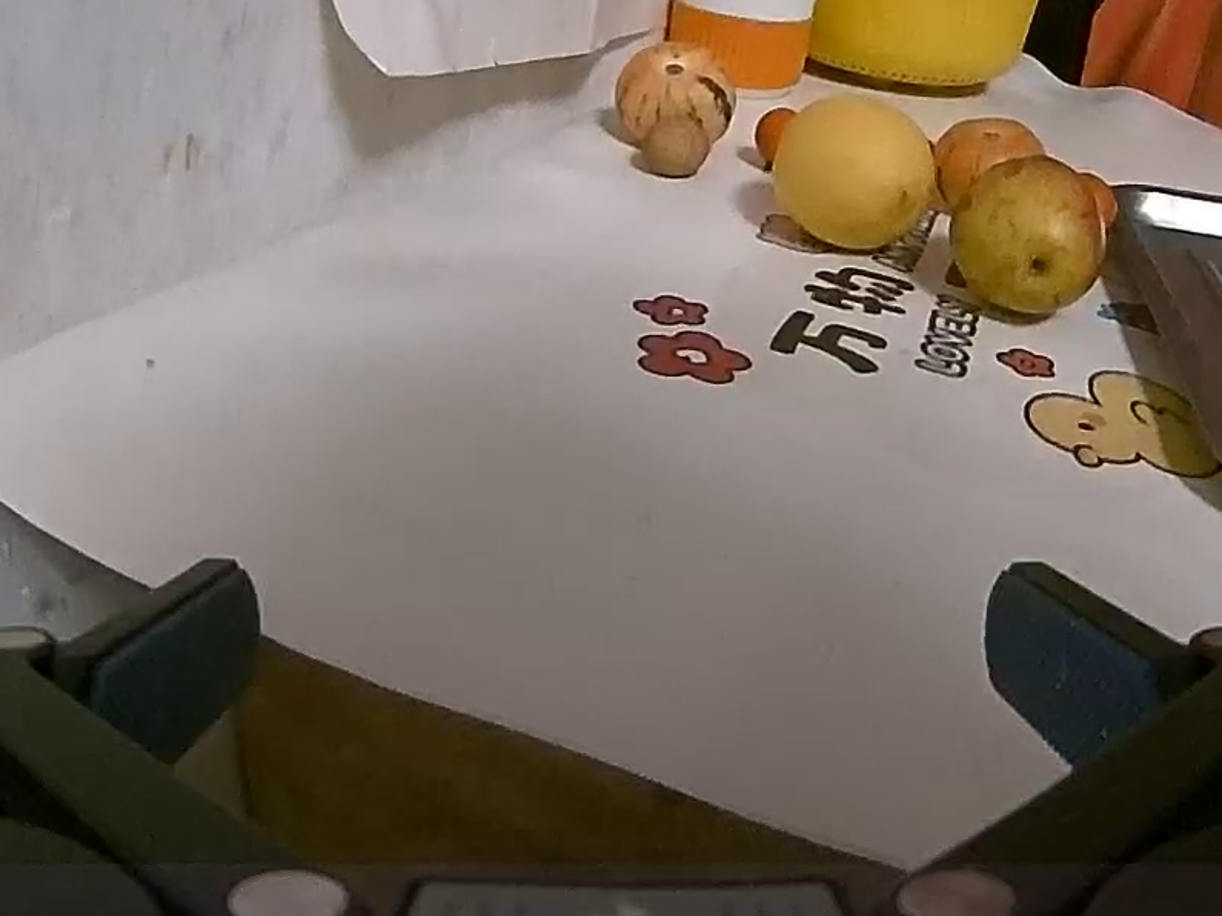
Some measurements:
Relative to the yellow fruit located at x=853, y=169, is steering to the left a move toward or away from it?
away from
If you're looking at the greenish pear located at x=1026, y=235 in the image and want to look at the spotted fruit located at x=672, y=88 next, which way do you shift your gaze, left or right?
left
